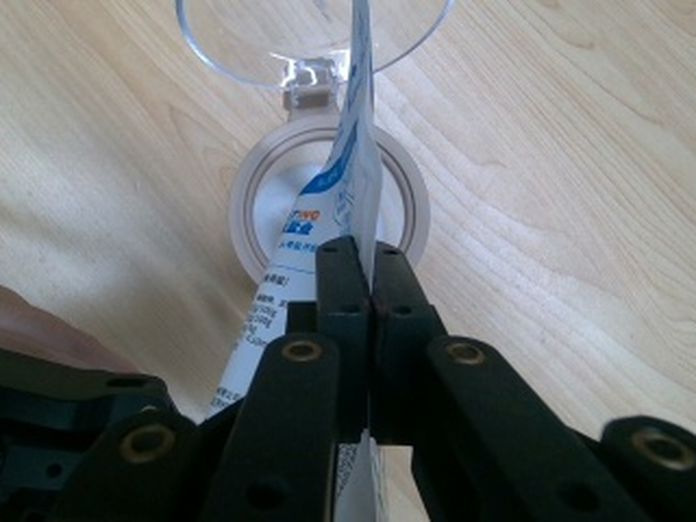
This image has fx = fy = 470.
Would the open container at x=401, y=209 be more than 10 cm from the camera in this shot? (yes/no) Yes.
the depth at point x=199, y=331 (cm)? 26.4 cm.
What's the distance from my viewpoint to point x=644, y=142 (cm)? 30.4 cm.
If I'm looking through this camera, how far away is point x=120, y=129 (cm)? 26.3 cm.
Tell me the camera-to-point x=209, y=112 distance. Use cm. 27.1 cm.
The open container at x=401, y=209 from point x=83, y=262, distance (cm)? 18.4 cm.
